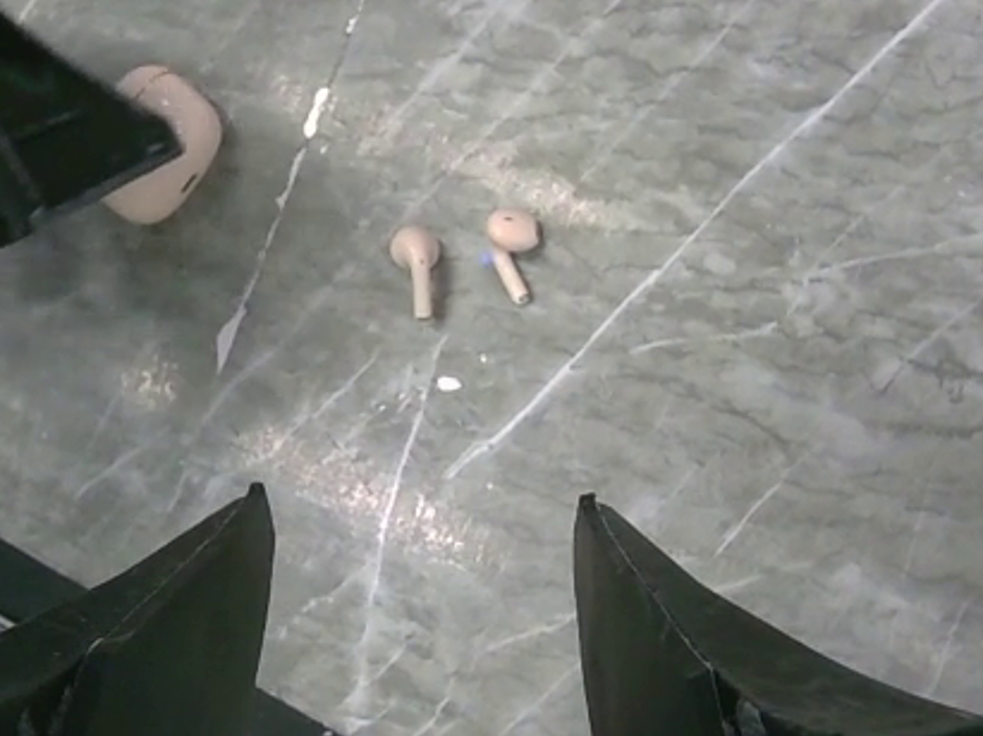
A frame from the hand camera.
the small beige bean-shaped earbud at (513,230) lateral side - Right
